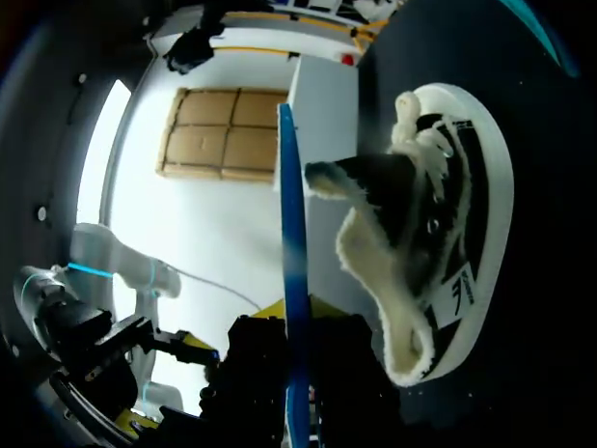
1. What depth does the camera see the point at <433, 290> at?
0.09m
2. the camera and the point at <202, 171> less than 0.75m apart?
No
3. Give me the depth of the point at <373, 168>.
0.09m
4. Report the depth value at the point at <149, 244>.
1.40m
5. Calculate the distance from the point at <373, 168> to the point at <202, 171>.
1.53m
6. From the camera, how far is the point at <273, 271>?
1.57m
